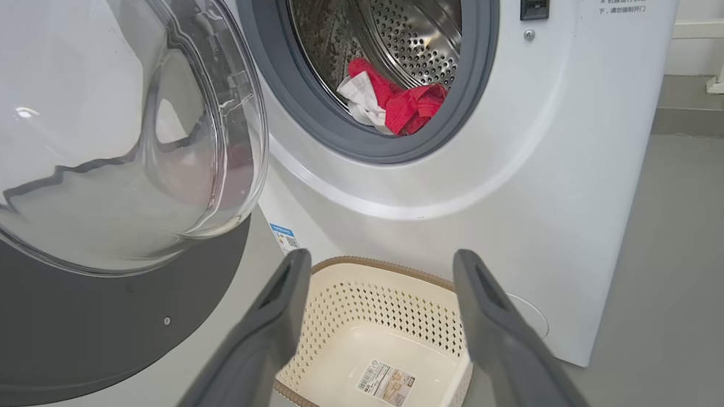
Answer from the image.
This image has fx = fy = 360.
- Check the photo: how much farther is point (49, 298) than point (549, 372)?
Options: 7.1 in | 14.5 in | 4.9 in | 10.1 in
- 7.1 in
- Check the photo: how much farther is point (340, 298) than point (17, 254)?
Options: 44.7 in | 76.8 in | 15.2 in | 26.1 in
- 15.2 in
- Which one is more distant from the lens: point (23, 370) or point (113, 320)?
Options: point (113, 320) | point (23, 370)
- point (113, 320)
